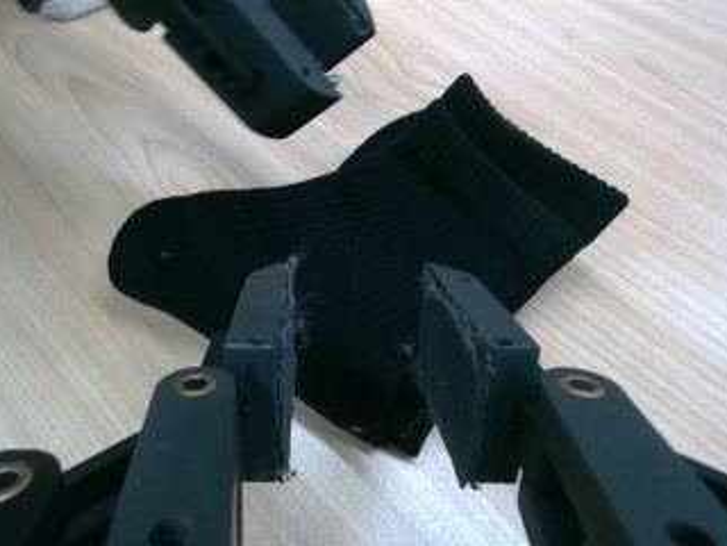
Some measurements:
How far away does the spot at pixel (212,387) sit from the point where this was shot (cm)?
6.8 centimetres.

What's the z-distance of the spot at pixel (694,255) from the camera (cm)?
20.6 centimetres.

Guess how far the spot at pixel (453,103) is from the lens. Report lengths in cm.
18.4 centimetres.

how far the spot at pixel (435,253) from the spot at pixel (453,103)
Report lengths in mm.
56 millimetres.

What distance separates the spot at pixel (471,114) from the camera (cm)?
18.2 centimetres.

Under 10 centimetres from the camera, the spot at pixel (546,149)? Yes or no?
No.

